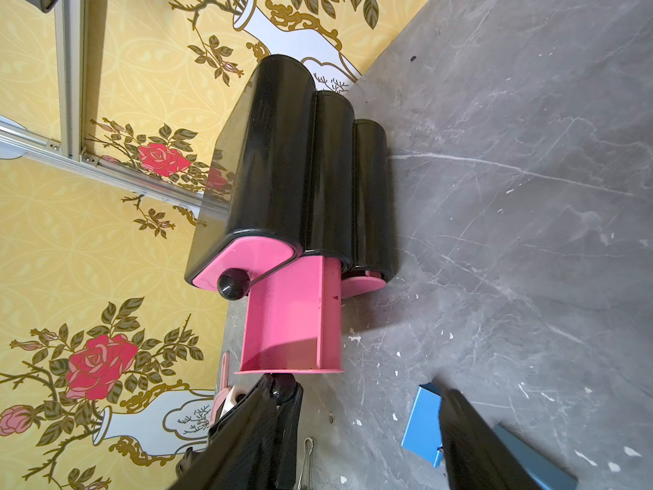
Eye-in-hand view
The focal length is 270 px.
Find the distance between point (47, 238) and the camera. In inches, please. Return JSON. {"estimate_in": 27.0}
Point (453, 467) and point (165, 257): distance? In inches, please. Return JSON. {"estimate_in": 34.1}
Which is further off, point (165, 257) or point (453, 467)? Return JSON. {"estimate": "point (165, 257)"}
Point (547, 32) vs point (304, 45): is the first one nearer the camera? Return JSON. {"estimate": true}
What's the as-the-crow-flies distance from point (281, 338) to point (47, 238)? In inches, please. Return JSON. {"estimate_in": 27.2}
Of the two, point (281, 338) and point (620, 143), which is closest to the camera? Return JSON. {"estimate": "point (620, 143)"}
